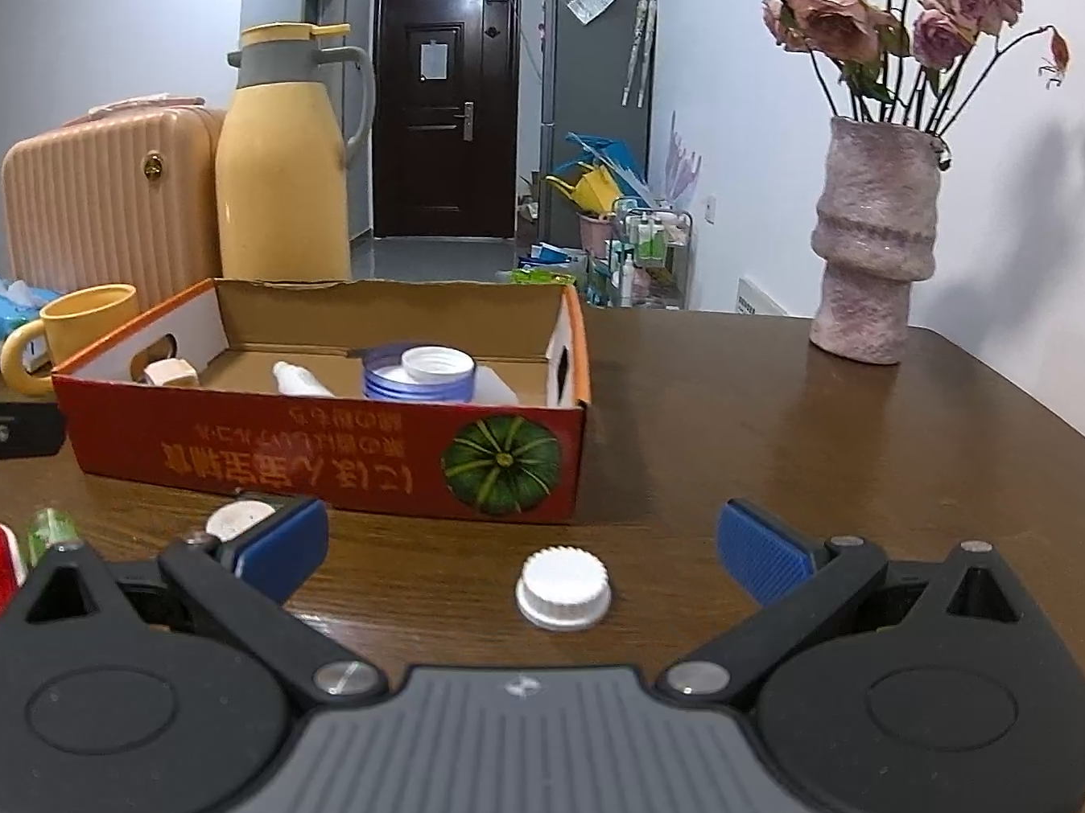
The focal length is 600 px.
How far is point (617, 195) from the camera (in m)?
2.563
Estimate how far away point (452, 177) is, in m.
4.621
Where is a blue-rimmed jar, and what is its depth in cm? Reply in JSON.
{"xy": [419, 381], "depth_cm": 32.9}
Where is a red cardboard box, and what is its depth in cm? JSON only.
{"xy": [331, 449], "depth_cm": 29.3}
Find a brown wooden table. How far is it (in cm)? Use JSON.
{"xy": [846, 425], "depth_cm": 42.0}
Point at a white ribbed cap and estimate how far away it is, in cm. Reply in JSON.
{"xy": [564, 588], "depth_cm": 24.4}
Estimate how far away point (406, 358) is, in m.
0.346
